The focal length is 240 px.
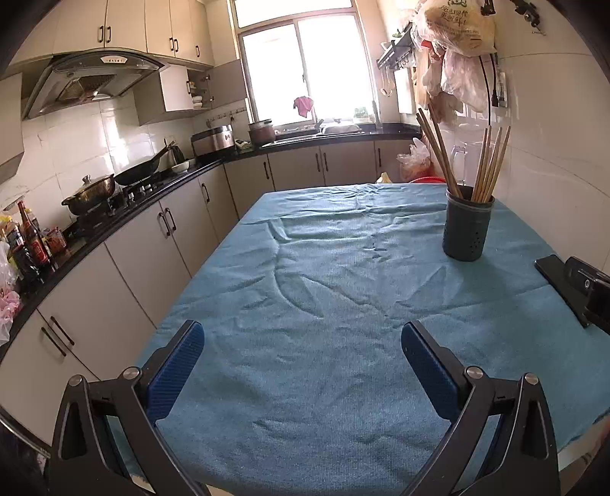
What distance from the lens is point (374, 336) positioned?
0.761 ft

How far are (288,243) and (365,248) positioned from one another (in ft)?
0.46

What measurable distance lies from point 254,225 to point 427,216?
1.249ft

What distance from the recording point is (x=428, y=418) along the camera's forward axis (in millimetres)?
140

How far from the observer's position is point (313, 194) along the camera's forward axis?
646mm

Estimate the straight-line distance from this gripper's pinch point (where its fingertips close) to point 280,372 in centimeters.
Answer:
11.7

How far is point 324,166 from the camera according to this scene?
1.52 m

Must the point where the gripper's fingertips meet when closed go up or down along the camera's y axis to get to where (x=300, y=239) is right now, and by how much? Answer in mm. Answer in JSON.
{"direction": "up", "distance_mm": 62}

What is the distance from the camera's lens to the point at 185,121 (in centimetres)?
180.8

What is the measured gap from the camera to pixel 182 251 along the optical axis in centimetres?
114.7

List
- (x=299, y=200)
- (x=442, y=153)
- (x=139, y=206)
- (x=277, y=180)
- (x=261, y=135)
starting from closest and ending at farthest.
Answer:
(x=442, y=153) → (x=299, y=200) → (x=139, y=206) → (x=277, y=180) → (x=261, y=135)

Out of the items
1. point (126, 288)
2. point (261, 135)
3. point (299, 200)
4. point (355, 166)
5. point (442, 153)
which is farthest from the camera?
point (261, 135)

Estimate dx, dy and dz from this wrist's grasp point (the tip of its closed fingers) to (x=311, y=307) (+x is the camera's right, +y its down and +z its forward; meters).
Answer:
(0.011, 0.031, 0.156)

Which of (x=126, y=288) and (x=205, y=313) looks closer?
(x=205, y=313)

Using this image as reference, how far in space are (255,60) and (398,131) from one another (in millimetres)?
1502

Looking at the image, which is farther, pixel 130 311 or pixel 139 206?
pixel 139 206

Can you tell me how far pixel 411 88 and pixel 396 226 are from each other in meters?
1.41

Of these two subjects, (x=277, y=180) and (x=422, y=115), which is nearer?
(x=422, y=115)

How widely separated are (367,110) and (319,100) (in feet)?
1.44

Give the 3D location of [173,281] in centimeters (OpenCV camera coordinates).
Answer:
(-66.6, 13.7, 106.8)

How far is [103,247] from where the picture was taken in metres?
0.65

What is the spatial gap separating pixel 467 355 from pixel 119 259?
106.9 cm

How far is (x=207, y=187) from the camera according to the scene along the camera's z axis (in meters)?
1.41

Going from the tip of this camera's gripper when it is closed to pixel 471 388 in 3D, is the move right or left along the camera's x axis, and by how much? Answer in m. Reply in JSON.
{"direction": "right", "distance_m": 0.056}

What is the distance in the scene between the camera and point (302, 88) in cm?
174.1

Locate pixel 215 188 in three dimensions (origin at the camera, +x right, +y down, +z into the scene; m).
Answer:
(-0.608, -0.455, 1.494)

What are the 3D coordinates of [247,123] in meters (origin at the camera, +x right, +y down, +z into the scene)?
(-0.516, -1.213, 1.886)
